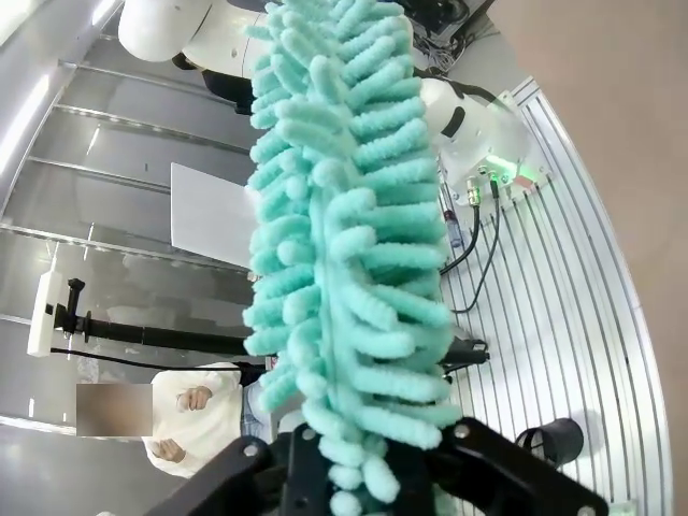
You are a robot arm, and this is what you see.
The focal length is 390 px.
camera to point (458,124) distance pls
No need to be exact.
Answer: About 0.6 meters
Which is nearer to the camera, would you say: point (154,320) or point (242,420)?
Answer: Point (242,420)
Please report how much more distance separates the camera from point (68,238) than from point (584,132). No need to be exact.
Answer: About 1.7 meters
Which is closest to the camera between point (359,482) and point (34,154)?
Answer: Point (359,482)
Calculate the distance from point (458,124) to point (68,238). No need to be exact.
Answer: About 2.5 meters
